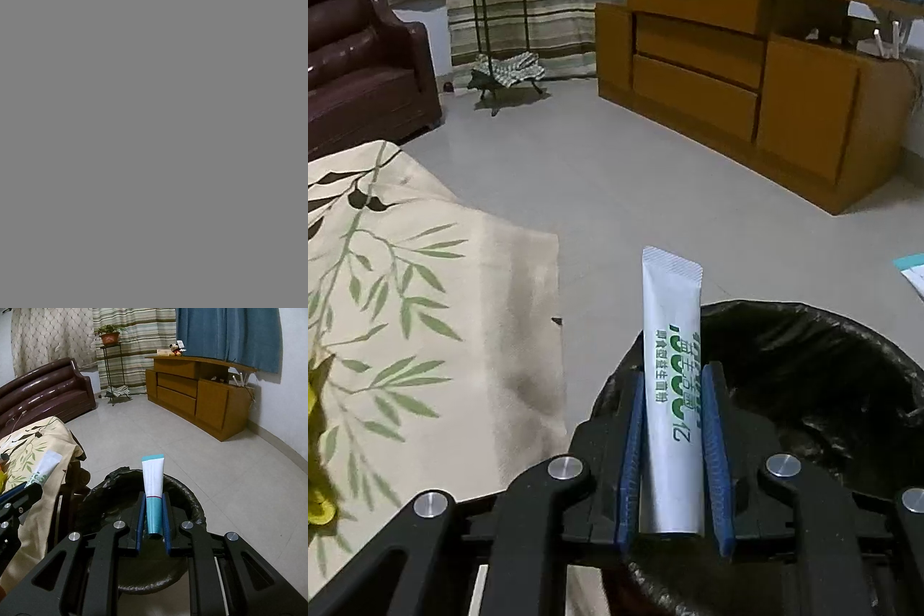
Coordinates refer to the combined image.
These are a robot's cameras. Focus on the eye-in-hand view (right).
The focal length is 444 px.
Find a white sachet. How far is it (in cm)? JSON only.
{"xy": [672, 336], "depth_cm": 12.6}
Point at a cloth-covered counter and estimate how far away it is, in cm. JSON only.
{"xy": [435, 308], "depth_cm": 18.5}
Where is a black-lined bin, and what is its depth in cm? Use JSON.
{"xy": [846, 379], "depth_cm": 32.5}
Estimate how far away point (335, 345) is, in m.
0.164
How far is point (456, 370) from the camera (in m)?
0.162
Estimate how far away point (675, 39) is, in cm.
148.2
